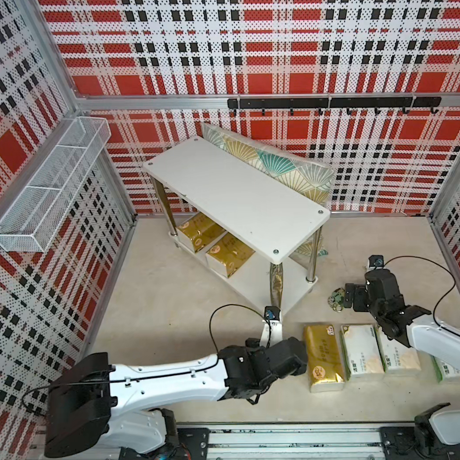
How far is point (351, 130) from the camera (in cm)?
102.0
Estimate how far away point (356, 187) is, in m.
1.218
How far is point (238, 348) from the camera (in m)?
0.598
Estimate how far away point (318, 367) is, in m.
0.799
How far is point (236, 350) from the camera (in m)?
0.590
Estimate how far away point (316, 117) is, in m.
0.987
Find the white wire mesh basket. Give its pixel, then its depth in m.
(29, 224), 0.698 m
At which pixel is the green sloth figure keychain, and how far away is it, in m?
(336, 300), 0.986 m
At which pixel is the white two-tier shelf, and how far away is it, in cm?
(254, 234), 71.9 cm
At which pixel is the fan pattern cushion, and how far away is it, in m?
(315, 183), 0.811 m
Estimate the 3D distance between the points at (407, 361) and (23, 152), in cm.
105.9
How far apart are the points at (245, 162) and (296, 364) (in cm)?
55.7
